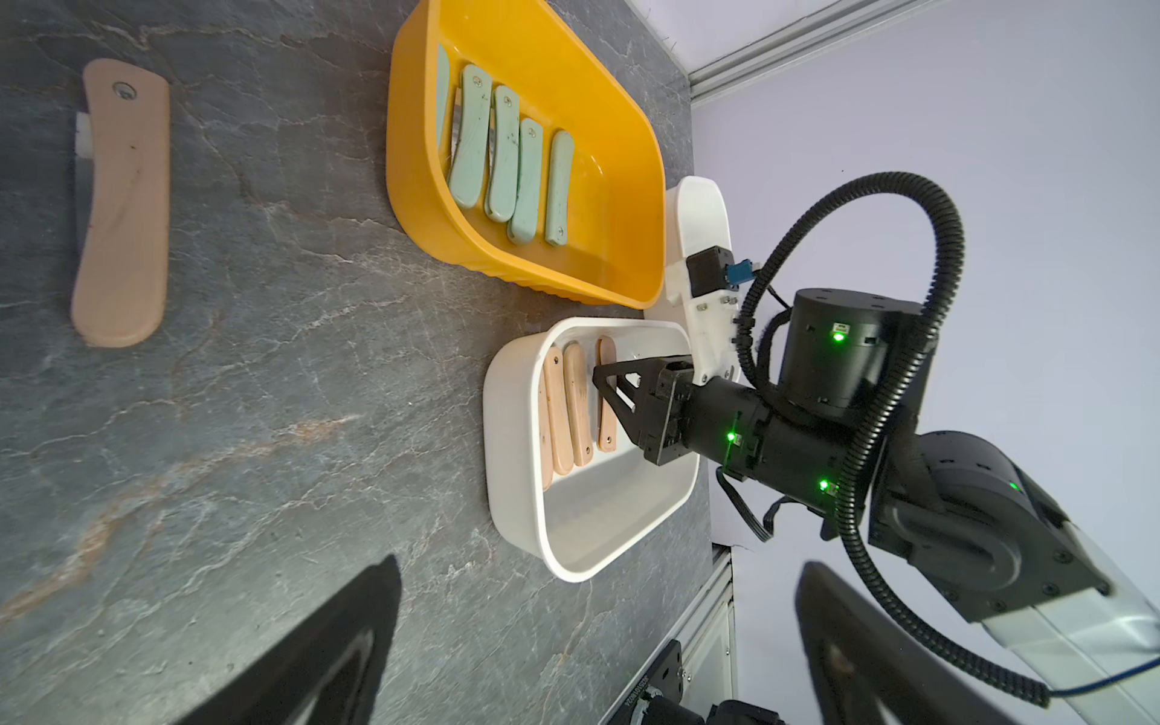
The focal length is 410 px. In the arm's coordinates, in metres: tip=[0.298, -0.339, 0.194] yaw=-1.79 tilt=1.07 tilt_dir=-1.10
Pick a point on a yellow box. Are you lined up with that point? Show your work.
Yellow box: pixel (509, 36)
Where the gripper would land if lowered straight down: (291, 498)
Error right in the image ≈ 0.087 m
Error up in the image ≈ 0.270 m
Image right, in the arm's axes = (cos(yaw), sin(yaw)) = (cos(-1.79), sin(-1.79)) = (-0.217, -0.976)
Image up, in the arm's axes = (-sin(yaw), cos(yaw)) = (0.976, -0.217)
Move = error right × image right + error up × image up = 0.087 × (-0.217, -0.976) + 0.270 × (0.976, -0.217) = (0.245, -0.144) m
Goal = tip + move = (0.298, -0.339) + (0.245, -0.144) = (0.543, -0.483) m
Distance to move = √(0.245² + (-0.144)²) = 0.284 m
Lined up (within 0.02 m)? 0.284 ≥ 0.02, so no
